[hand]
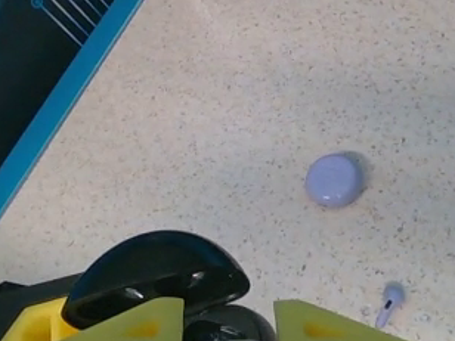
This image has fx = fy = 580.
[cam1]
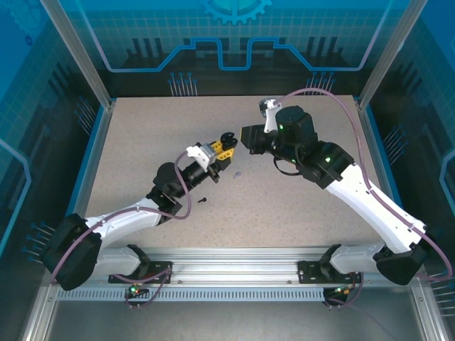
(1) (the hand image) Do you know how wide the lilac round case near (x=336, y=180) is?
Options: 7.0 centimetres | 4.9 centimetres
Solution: 4.9 centimetres
